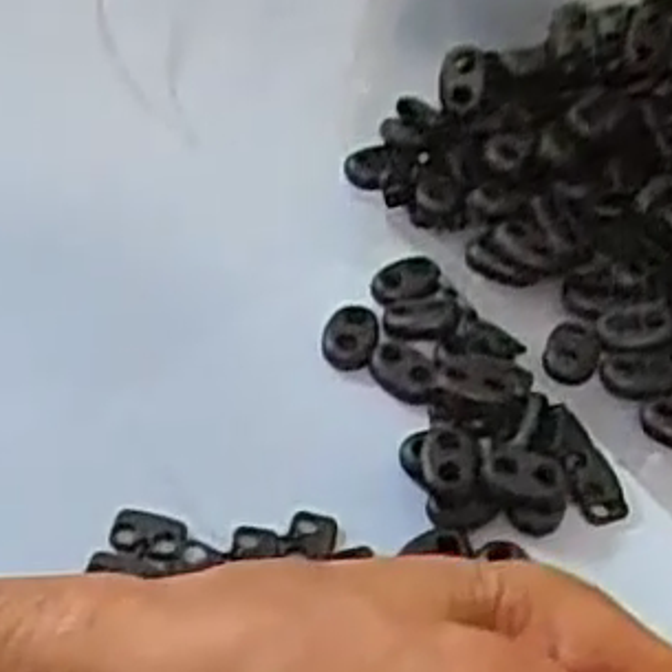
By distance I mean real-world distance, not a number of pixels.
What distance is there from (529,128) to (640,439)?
10.7cm

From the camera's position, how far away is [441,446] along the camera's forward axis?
0.338 meters

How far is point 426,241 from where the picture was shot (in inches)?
15.61

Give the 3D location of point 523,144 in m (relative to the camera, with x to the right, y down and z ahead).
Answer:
(0.055, -0.056, 0.400)

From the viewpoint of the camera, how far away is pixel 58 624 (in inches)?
9.11

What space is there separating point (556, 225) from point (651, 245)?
0.094ft

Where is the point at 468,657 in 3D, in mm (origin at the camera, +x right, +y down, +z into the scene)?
(21, 52, 214)

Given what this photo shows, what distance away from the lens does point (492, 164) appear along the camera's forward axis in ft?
1.305

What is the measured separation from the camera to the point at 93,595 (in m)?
0.234

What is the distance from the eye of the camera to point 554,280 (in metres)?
0.380

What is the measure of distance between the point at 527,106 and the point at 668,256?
6.4 cm

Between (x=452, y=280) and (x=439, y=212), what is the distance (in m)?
0.022

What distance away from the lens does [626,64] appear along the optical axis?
418 millimetres

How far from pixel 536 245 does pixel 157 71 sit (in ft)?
0.507

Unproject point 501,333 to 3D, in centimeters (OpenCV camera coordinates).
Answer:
(4.6, 0.0, 37.3)

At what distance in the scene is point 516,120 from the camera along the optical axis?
0.409m

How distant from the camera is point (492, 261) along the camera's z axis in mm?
386
